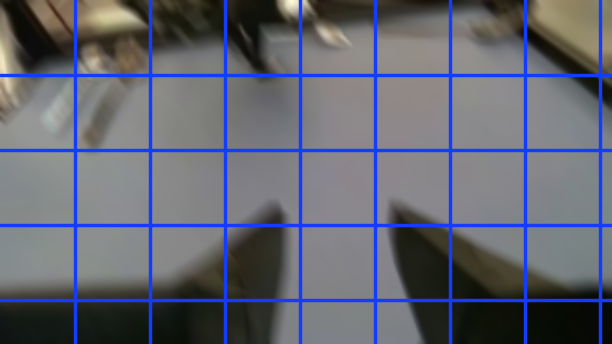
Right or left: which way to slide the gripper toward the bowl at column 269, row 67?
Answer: Left.
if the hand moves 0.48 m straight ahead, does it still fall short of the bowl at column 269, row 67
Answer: No.
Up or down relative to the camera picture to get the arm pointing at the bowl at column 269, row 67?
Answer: Up.
